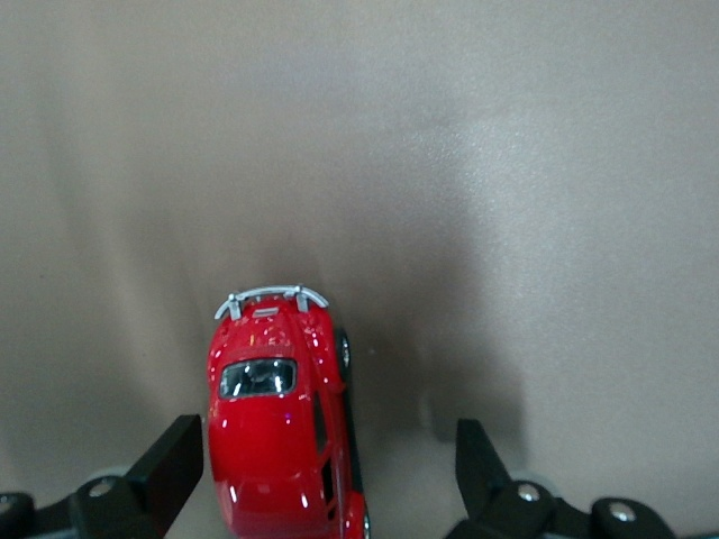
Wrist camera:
point (17, 166) to the red toy car located at (279, 422) straight line ... 140 millimeters
point (556, 256) to point (508, 129) straight line ... 46 millimeters
point (658, 434) to point (603, 33) straight line ... 137 millimeters
